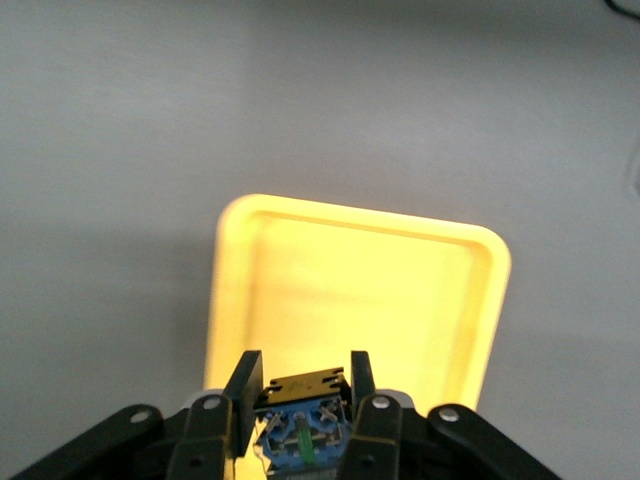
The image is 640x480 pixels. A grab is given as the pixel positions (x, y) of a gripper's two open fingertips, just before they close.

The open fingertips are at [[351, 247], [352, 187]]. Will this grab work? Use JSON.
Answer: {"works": true}

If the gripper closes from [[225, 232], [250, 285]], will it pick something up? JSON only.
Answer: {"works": false, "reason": "finger_hits_object"}

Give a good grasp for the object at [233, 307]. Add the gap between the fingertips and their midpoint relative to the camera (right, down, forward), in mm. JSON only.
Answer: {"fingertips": [[363, 241], [370, 197]], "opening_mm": 43, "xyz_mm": [42, -21, 370]}

